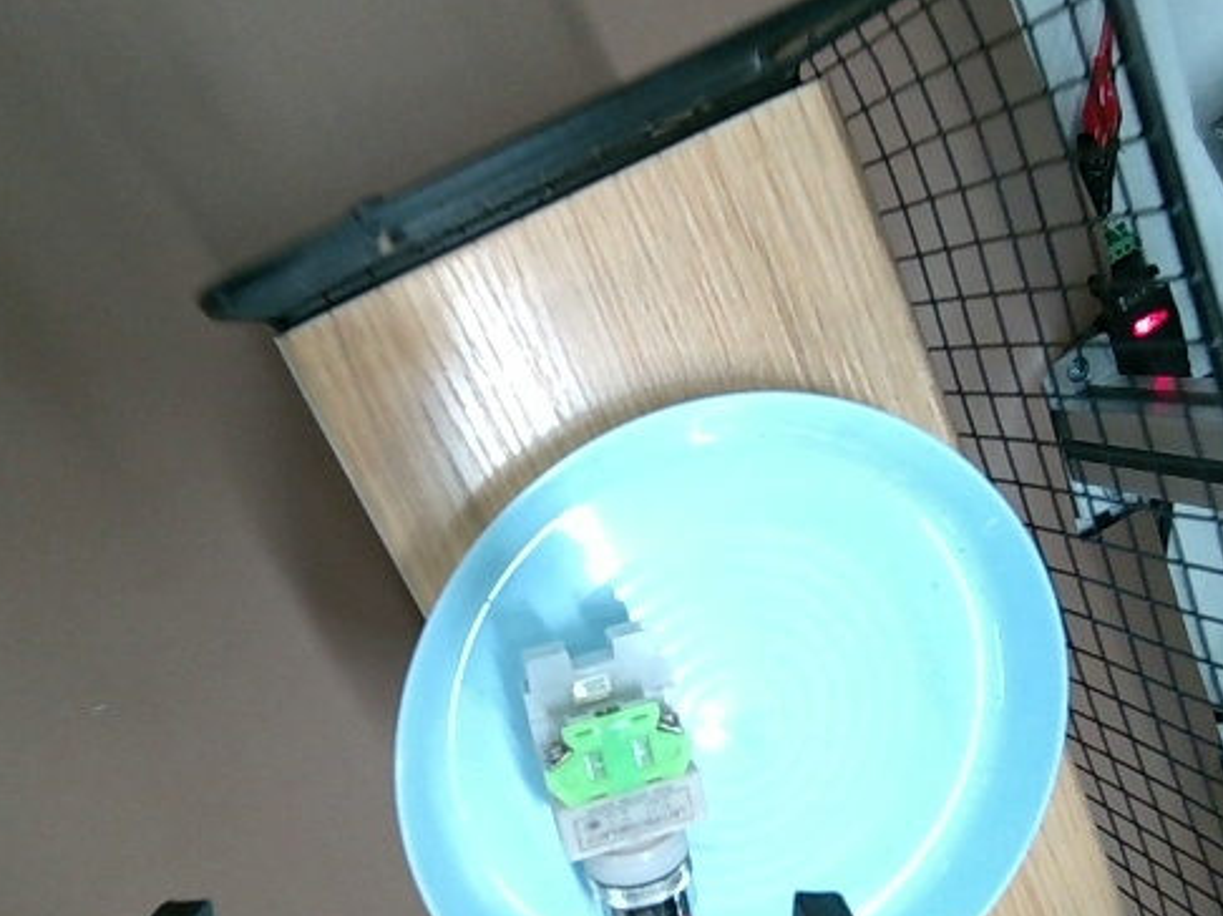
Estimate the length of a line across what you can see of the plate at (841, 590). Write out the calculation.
True span ~ 18.6 cm
Edges: (415, 882), (1043, 568)
Apparent span = sqrt((1043 - 415)**2 + (882 - 568)**2) = 702 px
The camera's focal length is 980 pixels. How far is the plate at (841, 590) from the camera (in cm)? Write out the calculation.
Depth = focal length * true span / apparent span = 980 * 18.6 / 702 = 26.0 cm
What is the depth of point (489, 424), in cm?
24.6
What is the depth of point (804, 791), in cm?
28.5
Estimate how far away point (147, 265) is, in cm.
36.7
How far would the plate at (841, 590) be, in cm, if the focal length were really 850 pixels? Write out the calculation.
Depth = focal length * true span / apparent span = 850 * 18.6 / 702 = 22.5 cm
